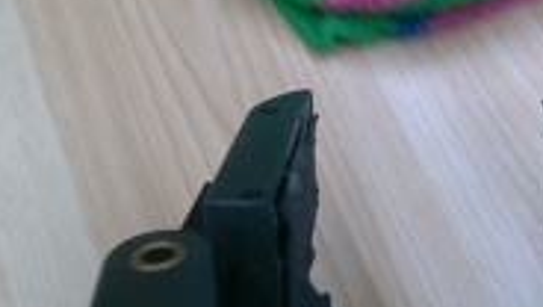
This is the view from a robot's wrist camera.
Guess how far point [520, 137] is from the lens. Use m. 0.16
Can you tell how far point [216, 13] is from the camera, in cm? 17
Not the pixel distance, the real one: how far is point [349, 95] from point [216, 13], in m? 0.04
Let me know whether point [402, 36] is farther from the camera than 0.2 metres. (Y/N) N.
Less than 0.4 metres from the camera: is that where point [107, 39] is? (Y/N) Y.
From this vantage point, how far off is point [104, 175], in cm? 16
